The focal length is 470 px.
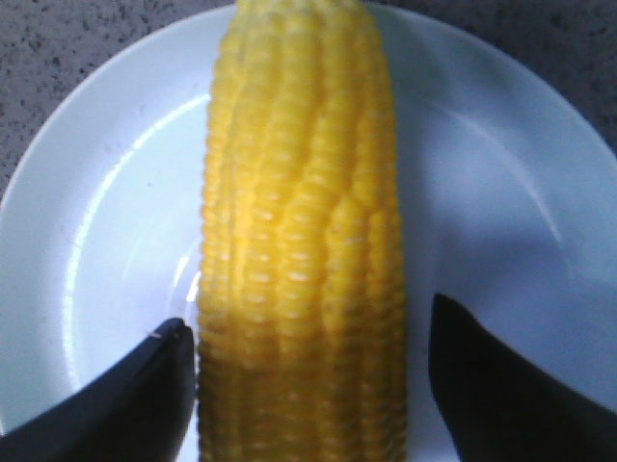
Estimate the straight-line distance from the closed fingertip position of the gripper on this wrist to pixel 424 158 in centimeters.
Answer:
5.7

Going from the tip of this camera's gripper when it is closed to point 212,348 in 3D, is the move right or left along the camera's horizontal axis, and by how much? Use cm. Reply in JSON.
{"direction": "left", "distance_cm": 2.2}

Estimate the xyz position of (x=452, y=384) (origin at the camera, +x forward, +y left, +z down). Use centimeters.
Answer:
(10.4, -3.2, 3.6)

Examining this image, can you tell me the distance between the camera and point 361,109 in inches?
3.82

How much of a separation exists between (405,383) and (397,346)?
0.035ft

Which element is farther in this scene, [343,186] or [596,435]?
[343,186]

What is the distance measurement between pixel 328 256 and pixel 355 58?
0.041 meters

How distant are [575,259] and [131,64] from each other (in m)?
0.123

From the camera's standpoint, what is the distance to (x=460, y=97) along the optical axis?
120 mm

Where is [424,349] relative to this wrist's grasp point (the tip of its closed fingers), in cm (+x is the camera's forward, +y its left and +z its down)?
(1.5, -3.0, 0.4)

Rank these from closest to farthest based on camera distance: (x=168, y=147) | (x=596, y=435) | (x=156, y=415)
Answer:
(x=596, y=435), (x=156, y=415), (x=168, y=147)

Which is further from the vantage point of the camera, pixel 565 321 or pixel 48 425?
pixel 565 321

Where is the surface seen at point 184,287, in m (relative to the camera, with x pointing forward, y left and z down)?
(0.143, 0.036, 0.020)

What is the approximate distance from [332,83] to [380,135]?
1.5cm

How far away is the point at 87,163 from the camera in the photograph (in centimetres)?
13.7

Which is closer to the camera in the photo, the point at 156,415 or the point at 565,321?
the point at 156,415

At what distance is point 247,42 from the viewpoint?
0.327ft

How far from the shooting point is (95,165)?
0.137 meters

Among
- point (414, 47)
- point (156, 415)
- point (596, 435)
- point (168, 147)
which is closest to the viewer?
point (596, 435)

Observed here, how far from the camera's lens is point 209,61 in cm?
12.4

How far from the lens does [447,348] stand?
0.346 ft

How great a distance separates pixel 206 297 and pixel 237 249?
1.4 cm

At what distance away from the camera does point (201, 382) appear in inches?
4.02

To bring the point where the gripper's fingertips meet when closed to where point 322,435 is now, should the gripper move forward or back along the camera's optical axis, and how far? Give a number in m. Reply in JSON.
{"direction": "back", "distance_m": 0.022}

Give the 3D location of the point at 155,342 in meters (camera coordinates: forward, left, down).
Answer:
(0.099, 0.031, 0.025)

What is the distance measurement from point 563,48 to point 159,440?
0.133 m

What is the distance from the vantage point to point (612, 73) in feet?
0.402
